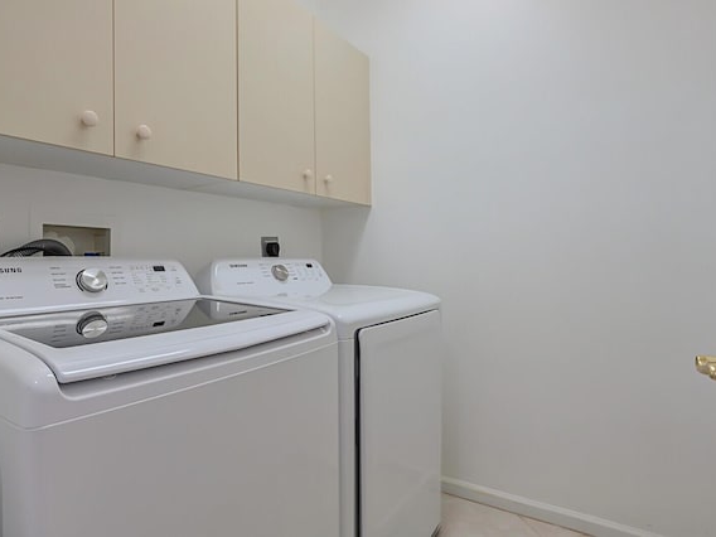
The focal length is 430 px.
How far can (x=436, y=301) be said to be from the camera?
1626mm

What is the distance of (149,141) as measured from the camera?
3.79 ft

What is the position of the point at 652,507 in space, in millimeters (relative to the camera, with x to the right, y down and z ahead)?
(1059, 861, 1588)

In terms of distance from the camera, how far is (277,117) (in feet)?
5.17

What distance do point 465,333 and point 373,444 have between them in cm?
88

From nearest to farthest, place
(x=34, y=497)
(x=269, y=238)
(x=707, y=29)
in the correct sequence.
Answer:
(x=34, y=497) → (x=707, y=29) → (x=269, y=238)

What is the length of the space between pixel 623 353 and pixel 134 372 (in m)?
1.66

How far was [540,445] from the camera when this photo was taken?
179cm

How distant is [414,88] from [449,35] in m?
0.26

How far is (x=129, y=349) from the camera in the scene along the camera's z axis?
67cm

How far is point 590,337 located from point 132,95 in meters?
1.74

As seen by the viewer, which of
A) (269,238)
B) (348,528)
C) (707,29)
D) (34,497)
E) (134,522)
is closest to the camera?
(34,497)

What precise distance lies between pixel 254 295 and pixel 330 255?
0.84 meters

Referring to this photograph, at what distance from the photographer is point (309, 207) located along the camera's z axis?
2.25 meters

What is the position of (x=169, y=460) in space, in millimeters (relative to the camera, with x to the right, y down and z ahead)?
(-298, 304, 678)

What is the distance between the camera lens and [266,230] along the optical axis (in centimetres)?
201

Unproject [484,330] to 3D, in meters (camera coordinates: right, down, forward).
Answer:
(0.55, 0.27, 1.90)

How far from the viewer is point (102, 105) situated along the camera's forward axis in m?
1.05

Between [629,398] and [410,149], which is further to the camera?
[410,149]

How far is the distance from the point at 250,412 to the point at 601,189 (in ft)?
4.94

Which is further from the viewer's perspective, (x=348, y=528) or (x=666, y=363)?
(x=666, y=363)

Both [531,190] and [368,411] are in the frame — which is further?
[531,190]

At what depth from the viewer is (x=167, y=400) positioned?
68cm
